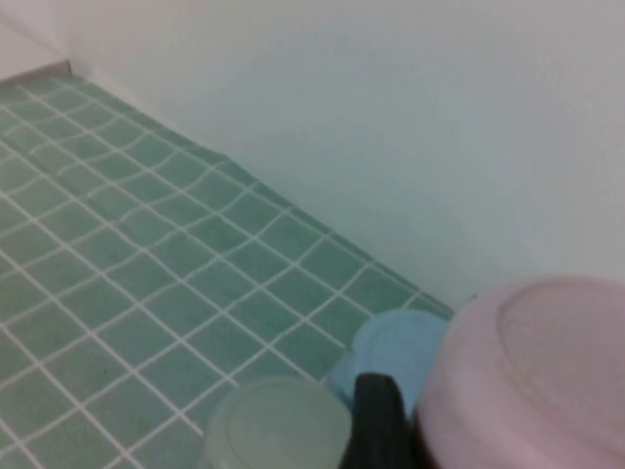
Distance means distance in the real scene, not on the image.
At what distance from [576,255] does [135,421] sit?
282 mm

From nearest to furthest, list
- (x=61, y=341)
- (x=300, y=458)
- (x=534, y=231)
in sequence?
(x=300, y=458), (x=534, y=231), (x=61, y=341)

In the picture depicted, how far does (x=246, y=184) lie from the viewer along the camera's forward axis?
1.944 ft

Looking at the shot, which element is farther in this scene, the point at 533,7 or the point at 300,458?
the point at 533,7

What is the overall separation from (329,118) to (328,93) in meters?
0.018

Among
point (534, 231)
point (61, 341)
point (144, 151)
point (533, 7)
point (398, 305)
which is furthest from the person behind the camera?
point (144, 151)

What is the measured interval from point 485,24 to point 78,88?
1.705ft

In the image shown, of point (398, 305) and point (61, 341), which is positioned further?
point (398, 305)

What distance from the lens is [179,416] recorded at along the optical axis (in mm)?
394

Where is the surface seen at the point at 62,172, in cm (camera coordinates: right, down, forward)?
(-23.2, -5.8, 58.5)

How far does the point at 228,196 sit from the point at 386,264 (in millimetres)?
169

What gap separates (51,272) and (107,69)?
26.5cm

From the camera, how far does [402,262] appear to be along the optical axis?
18.67 inches

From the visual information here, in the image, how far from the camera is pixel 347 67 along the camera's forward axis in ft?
1.361

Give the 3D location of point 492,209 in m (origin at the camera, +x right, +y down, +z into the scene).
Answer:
(0.110, -0.015, 0.385)

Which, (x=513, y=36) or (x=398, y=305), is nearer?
(x=513, y=36)

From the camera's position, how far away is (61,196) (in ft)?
1.823

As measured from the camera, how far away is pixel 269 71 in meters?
0.470

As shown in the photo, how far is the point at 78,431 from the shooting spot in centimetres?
37.4

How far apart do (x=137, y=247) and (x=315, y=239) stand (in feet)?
0.485

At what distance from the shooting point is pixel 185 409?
0.399 metres

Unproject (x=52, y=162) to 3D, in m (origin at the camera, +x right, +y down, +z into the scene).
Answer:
(-0.246, -0.068, 0.595)

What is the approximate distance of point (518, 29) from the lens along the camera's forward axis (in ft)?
1.075
